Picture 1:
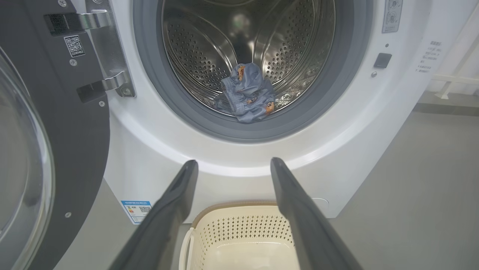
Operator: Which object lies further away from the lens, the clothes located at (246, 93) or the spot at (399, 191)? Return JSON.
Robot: {"result": "spot at (399, 191)"}
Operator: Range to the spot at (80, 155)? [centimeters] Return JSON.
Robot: {"result_cm": 21.0}
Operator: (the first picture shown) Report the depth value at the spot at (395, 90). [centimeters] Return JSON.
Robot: {"result_cm": 28.0}
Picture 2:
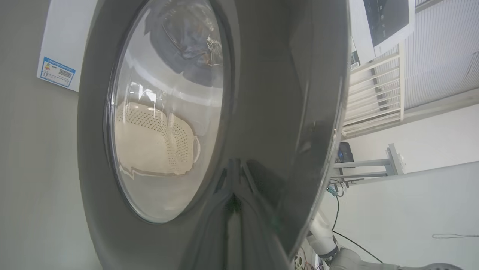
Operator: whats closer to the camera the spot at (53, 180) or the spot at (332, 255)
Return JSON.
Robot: {"result": "spot at (53, 180)"}
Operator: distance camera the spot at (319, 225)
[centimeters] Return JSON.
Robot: {"result_cm": 54.5}
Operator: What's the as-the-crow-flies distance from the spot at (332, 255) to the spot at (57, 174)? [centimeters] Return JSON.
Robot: {"result_cm": 80.6}
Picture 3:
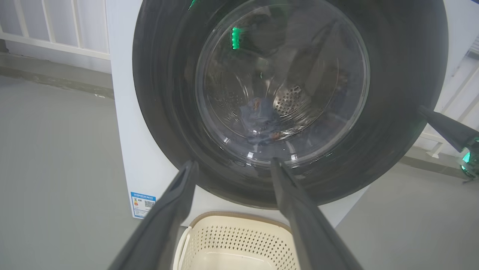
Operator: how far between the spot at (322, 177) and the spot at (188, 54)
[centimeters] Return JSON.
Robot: {"result_cm": 33.3}
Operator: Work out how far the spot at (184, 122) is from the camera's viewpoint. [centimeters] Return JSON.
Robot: {"result_cm": 33.0}
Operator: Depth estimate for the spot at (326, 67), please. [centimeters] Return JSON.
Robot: {"result_cm": 31.1}
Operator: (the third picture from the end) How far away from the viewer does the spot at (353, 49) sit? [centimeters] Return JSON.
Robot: {"result_cm": 25.3}
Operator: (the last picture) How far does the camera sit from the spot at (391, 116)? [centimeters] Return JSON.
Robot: {"result_cm": 29.2}
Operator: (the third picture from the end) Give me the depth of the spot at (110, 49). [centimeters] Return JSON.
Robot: {"result_cm": 22.3}
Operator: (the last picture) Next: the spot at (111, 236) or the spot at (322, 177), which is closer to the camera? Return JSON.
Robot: {"result": "spot at (322, 177)"}
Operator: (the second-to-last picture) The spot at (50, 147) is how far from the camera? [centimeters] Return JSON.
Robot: {"result_cm": 47.0}
